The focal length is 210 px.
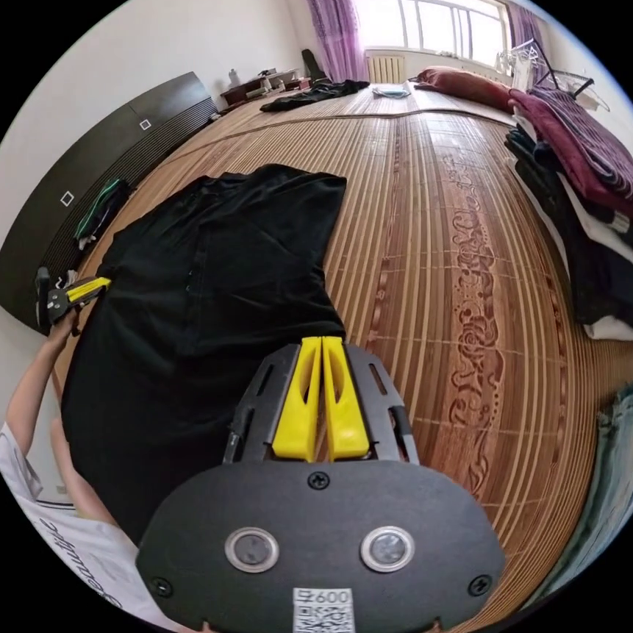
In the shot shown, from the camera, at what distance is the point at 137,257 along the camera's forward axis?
1.261ft

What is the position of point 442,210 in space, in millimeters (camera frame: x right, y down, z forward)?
(163, -137, 219)

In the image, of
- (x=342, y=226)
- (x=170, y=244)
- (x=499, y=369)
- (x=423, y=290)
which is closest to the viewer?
(x=499, y=369)

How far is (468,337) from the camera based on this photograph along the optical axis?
0.15m

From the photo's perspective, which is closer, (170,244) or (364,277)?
(364,277)

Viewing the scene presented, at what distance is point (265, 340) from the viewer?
217mm

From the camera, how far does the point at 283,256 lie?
0.26 m

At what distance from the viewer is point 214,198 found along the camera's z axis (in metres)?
0.37

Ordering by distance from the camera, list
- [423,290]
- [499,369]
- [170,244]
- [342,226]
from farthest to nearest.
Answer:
[170,244]
[342,226]
[423,290]
[499,369]

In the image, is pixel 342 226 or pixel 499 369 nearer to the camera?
pixel 499 369

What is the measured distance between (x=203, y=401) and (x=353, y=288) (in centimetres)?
21.4

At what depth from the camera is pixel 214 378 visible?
214 millimetres

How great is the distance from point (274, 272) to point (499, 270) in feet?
0.86

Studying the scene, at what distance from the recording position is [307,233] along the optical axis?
26.9cm

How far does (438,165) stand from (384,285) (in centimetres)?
26.2

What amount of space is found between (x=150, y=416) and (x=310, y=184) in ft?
1.43

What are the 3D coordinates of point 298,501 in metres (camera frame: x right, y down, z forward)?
(-0.004, 0.044, 0.037)

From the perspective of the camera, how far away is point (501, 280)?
0.16 meters

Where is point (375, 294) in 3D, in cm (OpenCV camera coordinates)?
(6.2, -2.3, 21.0)

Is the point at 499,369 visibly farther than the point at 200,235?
No

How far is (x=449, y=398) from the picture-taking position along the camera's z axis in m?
0.14

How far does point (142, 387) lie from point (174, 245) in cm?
28.0

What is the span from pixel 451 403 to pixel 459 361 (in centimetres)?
3.7
